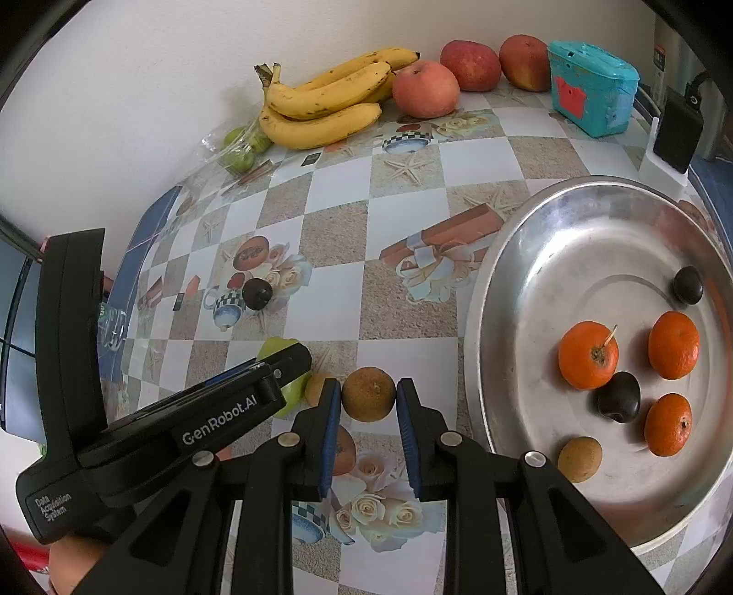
camera depth of the surface at column 269, row 353 (m): 0.17
more distant of the surface at column 272, row 203 / the small brown round fruit at column 369, row 393: surface at column 272, row 203
line length the surface at column 272, row 203 to the small brown round fruit at column 369, row 393 (m): 0.25
lens-to-surface at column 144, row 376 distance (m): 0.29
range offset the surface at column 201, row 115 behind the surface at column 500, row 166 (m): 0.17
the surface at column 493, row 258 range from camera (m): 0.14
the surface at column 382, row 541 camera range (m): 0.13
